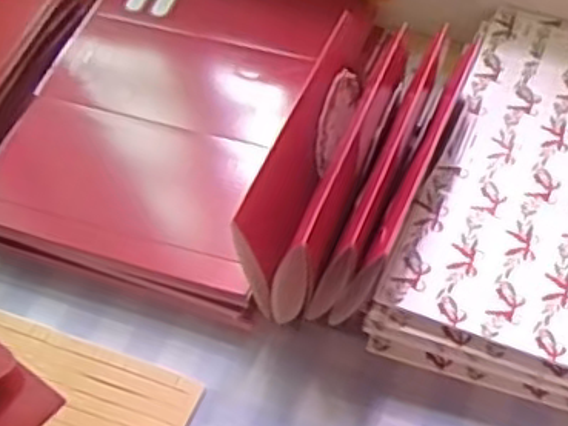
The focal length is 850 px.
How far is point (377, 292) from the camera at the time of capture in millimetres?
455

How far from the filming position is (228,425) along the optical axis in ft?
1.46

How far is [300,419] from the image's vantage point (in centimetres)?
45.0

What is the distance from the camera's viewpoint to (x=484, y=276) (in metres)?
0.46

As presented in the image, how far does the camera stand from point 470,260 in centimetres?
47.0

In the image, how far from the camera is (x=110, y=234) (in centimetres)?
54.1

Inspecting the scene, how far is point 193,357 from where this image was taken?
471mm

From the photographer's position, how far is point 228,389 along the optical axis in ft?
1.51
